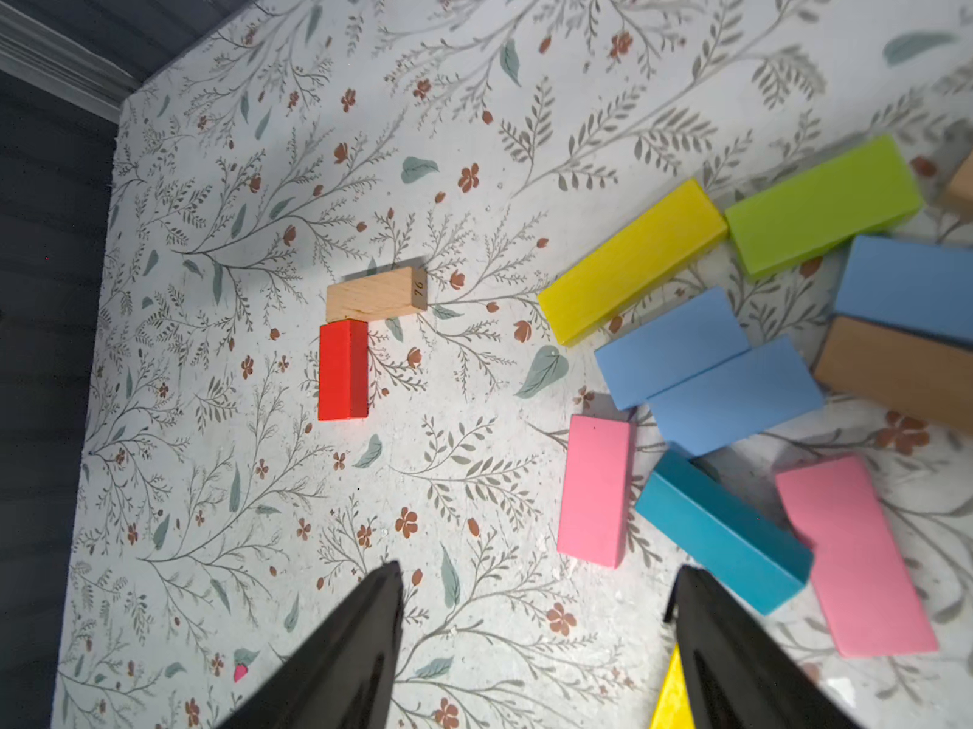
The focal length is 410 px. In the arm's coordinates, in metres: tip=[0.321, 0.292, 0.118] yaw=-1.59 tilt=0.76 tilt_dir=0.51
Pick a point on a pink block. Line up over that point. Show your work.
Pink block: at (595, 490)
Where the gripper would land: (636, 520)
Gap right in the image ≈ -0.018 m
Gap up in the image ≈ 0.010 m
Image right, in the arm's axes = (cos(yaw), sin(yaw)) = (cos(-1.59), sin(-1.59)) = (-0.019, -1.000)
Image up, in the arm's axes = (-sin(yaw), cos(yaw)) = (1.000, -0.019)
Move = gap right × image right + gap up × image up = -0.018 × (-0.019, -1.000) + 0.010 × (1.000, -0.019) = (0.010, 0.018) m
New position = tip + move = (0.321, 0.292) + (0.010, 0.018) = (0.331, 0.310) m
Distance to move = √(0.010² + 0.018²) = 0.021 m
Lined up already (within 0.02 m)? 0.021 ≥ 0.02, so no
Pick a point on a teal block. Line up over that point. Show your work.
Teal block: at (722, 530)
Where the gripper would land: (636, 520)
Gap right in the image ≈ 0.035 m
Gap up in the image ≈ 0.002 m
Image right, in the arm's axes = (cos(yaw), sin(yaw)) = (cos(-1.59), sin(-1.59)) = (-0.019, -1.000)
Image up, in the arm's axes = (-sin(yaw), cos(yaw)) = (1.000, -0.019)
Move = gap right × image right + gap up × image up = 0.035 × (-0.019, -1.000) + 0.002 × (1.000, -0.019) = (0.001, -0.035) m
New position = tip + move = (0.321, 0.292) + (0.001, -0.035) = (0.322, 0.257) m
Distance to move = √(0.001² + (-0.035)²) = 0.035 m
Lined up already (within 0.02 m)? 0.035 ≥ 0.02, so no
